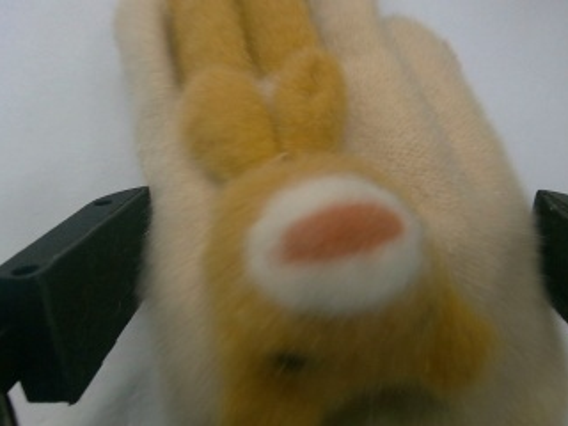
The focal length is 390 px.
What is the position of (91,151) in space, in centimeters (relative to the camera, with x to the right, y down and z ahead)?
(-5.9, -1.9, 12.3)

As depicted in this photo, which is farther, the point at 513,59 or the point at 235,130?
the point at 513,59

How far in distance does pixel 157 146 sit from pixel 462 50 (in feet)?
0.35

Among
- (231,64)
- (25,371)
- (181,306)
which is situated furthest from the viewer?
(231,64)

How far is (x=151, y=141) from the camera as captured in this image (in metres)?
0.10

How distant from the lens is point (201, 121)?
0.335 ft

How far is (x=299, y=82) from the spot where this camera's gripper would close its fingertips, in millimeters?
33

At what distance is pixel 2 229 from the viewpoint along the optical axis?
0.12 meters

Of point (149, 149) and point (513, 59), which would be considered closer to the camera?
point (149, 149)

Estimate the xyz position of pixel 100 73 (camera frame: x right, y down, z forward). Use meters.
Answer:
(-0.059, -0.045, 0.129)

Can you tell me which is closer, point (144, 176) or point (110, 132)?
point (144, 176)

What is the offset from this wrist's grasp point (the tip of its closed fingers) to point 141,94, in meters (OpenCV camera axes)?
(-0.053, -0.028, 0.003)

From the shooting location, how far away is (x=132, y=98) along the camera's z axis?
11.5cm

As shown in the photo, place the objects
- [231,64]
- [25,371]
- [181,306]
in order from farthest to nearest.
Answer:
1. [231,64]
2. [181,306]
3. [25,371]

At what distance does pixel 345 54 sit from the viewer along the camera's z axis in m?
0.12

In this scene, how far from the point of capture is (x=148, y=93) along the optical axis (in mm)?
109

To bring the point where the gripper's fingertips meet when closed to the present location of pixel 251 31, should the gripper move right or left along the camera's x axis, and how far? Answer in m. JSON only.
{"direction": "left", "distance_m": 0.023}

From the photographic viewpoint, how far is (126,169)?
0.373ft

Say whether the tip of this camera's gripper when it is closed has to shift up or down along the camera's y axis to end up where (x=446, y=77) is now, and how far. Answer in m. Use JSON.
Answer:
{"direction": "up", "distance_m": 0.037}

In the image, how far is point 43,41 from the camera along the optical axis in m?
0.13

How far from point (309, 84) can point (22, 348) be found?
8.7cm

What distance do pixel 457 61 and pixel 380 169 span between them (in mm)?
59

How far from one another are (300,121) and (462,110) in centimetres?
4.9

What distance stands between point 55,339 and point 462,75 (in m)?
0.13

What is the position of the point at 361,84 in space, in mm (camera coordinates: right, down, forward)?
(22, -37, 110)

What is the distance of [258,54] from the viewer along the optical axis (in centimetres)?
11.6

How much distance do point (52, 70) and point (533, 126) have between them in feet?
0.52
